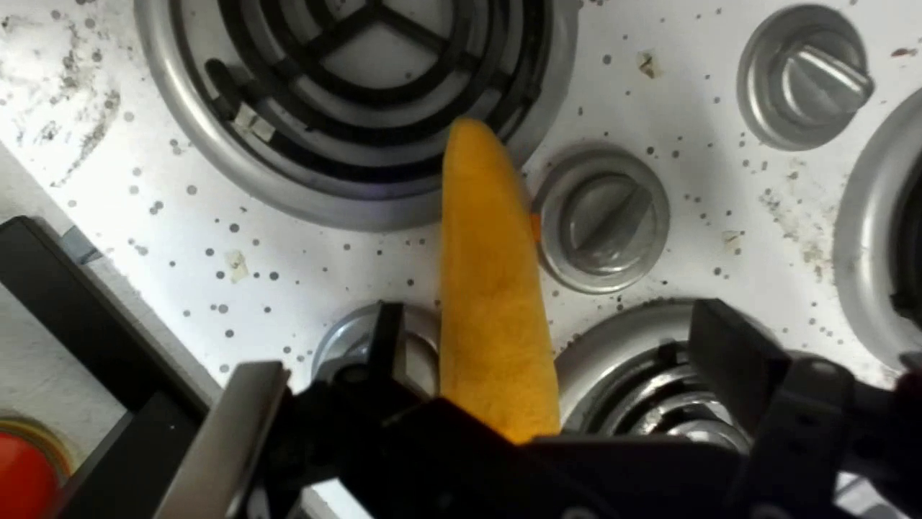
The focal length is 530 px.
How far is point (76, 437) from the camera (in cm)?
72.4
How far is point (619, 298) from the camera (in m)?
0.211
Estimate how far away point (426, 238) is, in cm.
18.6
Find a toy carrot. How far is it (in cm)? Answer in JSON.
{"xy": [493, 289], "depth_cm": 15.2}
